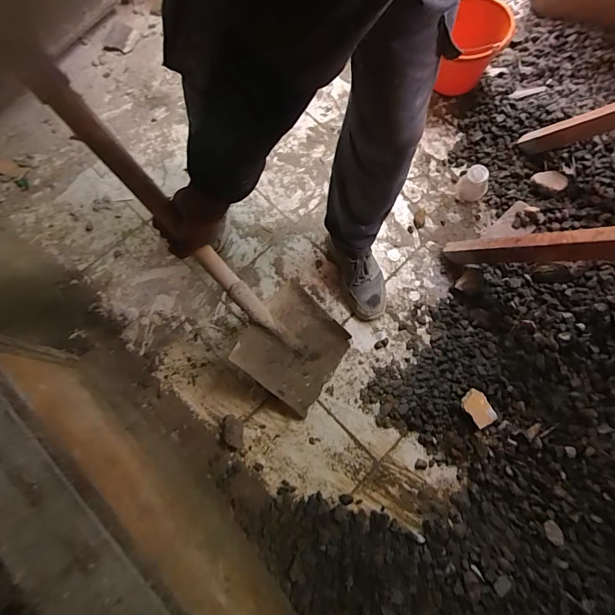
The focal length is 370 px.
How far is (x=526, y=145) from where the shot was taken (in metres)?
1.046

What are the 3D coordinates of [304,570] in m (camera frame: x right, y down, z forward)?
(-0.006, 0.549, 0.779)

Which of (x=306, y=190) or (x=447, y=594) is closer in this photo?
(x=447, y=594)

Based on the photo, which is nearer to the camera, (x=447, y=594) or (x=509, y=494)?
(x=447, y=594)

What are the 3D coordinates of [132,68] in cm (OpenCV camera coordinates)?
(-54.1, -73.7, 115.2)

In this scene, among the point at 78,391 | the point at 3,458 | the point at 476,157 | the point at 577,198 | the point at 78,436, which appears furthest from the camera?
the point at 476,157

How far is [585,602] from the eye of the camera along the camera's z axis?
0.693 metres

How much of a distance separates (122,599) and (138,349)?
583 millimetres

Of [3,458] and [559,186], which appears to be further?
[559,186]

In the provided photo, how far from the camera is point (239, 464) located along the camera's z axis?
889 mm

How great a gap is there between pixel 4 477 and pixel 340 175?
0.714 m

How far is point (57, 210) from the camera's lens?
1030 millimetres

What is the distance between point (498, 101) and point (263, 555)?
135.2cm

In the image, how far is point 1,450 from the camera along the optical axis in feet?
1.604

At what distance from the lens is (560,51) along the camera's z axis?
1127 mm

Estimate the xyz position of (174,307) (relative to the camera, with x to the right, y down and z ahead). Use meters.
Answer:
(-0.349, -0.001, 0.977)

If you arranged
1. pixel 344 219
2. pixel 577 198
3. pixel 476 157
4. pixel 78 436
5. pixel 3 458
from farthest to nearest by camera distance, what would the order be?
pixel 476 157 → pixel 577 198 → pixel 344 219 → pixel 78 436 → pixel 3 458

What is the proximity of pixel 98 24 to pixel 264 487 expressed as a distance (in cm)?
145.7

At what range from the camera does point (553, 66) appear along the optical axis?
1.115 m

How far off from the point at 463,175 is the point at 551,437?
72.6 centimetres

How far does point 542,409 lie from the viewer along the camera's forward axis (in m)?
0.846

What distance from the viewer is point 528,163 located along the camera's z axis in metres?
1.050

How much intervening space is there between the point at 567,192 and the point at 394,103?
72.6 cm
